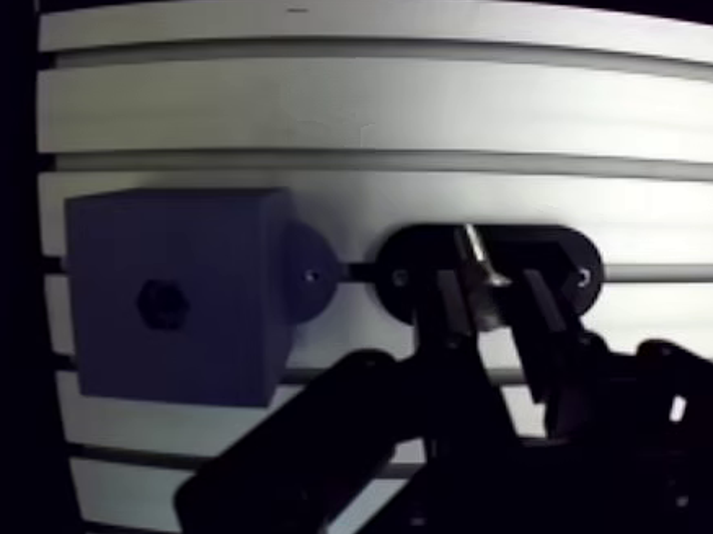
- will need to grip the grey-blue block at (180, 317), how wide is it
Use centimetres. Tell me briefly.
- Close to 7.6 cm.
- closer to camera: the black oval plate at (571, 271) or the grey-blue block at (180, 317)? Tell me briefly.
- Pretty sure it's the grey-blue block.
